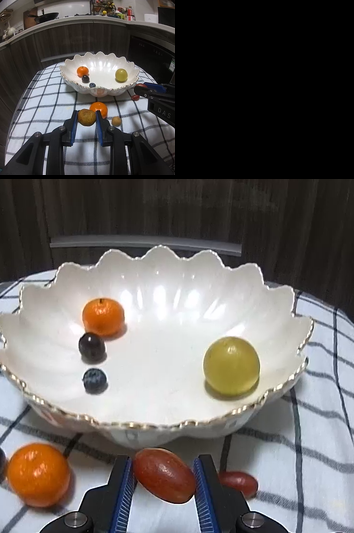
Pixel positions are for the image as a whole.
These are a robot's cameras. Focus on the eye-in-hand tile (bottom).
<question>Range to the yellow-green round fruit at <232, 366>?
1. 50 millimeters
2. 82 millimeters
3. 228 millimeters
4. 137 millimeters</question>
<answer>3. 228 millimeters</answer>
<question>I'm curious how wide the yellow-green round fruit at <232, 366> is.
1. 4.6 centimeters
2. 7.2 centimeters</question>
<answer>1. 4.6 centimeters</answer>
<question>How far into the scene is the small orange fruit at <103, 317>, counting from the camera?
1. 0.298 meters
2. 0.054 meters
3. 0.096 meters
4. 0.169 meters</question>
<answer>1. 0.298 meters</answer>
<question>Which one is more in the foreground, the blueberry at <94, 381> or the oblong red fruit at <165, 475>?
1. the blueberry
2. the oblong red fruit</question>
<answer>2. the oblong red fruit</answer>
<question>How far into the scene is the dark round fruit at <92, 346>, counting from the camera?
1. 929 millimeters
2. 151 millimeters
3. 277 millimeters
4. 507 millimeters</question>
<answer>3. 277 millimeters</answer>
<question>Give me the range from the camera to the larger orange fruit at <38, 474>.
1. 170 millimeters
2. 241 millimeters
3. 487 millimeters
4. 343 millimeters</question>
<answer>1. 170 millimeters</answer>
